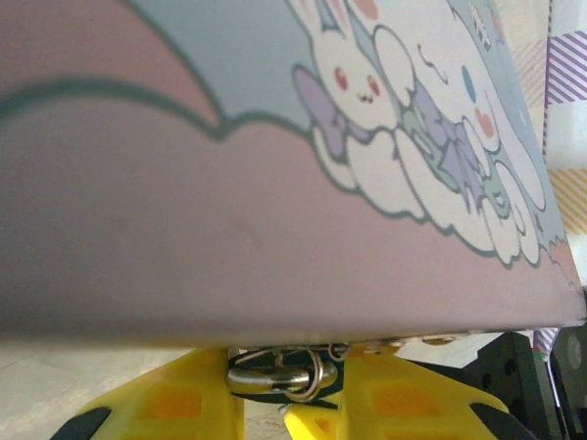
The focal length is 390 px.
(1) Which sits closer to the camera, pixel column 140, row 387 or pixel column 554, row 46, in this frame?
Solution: Pixel column 140, row 387.
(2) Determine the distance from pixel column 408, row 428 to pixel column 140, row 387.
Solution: 46 millimetres.
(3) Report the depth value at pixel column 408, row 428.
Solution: 58 millimetres.
